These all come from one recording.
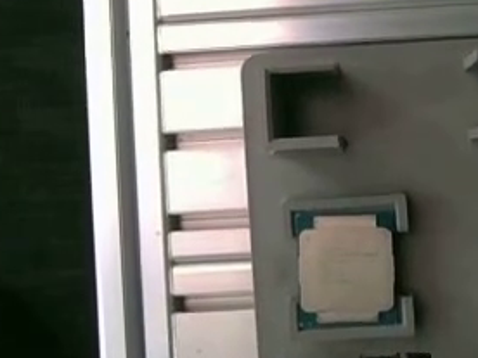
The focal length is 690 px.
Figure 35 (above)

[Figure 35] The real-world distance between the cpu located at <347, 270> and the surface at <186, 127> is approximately 106 millimetres.
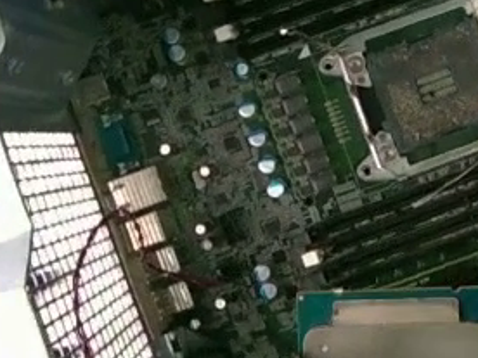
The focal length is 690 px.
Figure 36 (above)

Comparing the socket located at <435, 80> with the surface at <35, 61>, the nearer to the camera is the surface at <35, 61>.
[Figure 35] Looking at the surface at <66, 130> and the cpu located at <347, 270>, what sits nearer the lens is the cpu located at <347, 270>.
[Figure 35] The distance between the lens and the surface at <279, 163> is 334 millimetres.
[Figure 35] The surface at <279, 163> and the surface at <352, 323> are 83 millimetres apart.
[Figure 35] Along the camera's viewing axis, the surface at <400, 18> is 325 millimetres out.
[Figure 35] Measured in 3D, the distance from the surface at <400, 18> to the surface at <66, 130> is 1007 millimetres.
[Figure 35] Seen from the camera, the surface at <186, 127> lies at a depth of 349 millimetres.
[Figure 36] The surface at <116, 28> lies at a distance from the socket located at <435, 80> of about 161 millimetres.
